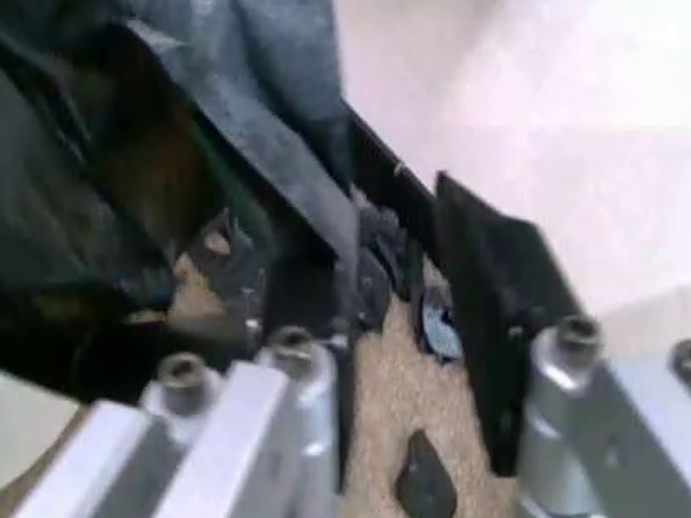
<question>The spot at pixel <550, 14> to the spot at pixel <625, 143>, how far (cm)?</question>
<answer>roughly 10.8 cm</answer>
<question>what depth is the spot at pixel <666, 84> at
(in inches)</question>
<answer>roughly 17.5 in</answer>
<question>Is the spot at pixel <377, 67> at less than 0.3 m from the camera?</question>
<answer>no</answer>
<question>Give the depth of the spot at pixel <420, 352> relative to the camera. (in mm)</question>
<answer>roughly 595 mm</answer>
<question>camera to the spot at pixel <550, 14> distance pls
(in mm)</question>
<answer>roughly 460 mm</answer>
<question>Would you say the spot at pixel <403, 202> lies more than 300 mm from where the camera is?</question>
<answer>yes</answer>
